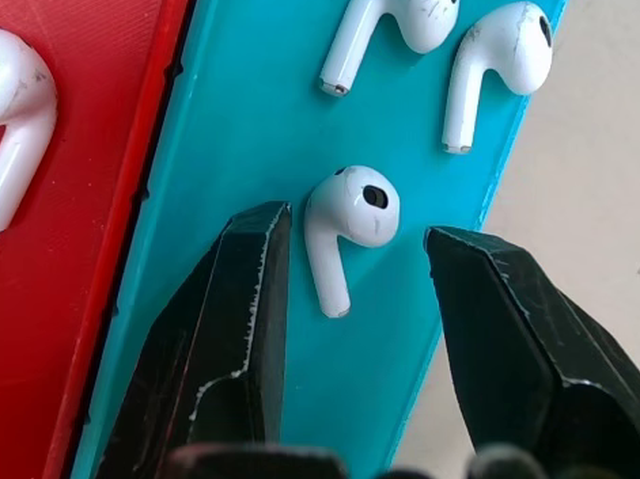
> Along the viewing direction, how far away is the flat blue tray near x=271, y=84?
Its depth is about 9.7 cm.
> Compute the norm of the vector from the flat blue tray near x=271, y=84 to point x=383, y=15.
It comes to 2.7 cm.
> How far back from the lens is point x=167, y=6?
The camera is 8.2 cm from point x=167, y=6.
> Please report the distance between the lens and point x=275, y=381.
Roughly 7.1 cm.
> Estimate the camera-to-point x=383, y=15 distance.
I'd estimate 10.2 cm.
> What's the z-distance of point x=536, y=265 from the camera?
7.9 cm from the camera.
